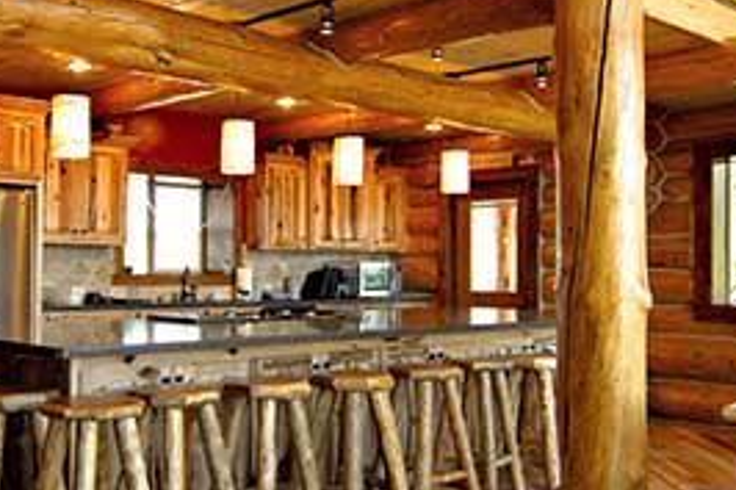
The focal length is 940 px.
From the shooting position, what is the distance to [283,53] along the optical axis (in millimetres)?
4929

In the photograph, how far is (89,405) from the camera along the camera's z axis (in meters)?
3.11

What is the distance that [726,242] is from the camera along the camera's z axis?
7775 millimetres

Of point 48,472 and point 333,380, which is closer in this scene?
point 48,472

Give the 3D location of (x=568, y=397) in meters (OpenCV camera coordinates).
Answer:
(0.76, 0.58, 3.68)

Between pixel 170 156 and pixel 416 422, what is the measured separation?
3.95 m

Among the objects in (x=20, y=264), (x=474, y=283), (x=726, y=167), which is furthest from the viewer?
(x=474, y=283)

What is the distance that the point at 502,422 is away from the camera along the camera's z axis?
5063 mm

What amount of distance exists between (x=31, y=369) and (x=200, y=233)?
4.50 metres

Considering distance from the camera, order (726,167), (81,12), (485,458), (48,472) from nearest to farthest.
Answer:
1. (48,472)
2. (81,12)
3. (485,458)
4. (726,167)

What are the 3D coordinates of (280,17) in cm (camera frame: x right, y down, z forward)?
(-46, -119, 489)

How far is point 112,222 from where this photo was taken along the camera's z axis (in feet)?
23.1

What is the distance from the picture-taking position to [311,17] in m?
4.98

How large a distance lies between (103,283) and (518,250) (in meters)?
3.94

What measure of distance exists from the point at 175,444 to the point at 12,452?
3.11 feet

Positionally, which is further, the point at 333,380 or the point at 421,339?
the point at 421,339

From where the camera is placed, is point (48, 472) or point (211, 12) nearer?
point (48, 472)

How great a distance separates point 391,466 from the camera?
4118 mm

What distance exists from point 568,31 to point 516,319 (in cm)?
216

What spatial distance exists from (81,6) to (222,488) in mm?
2108

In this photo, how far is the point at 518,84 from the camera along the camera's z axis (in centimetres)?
712

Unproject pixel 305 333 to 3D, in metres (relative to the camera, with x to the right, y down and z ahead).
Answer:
(-0.29, 0.40, 4.24)

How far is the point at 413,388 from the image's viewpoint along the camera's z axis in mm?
4392
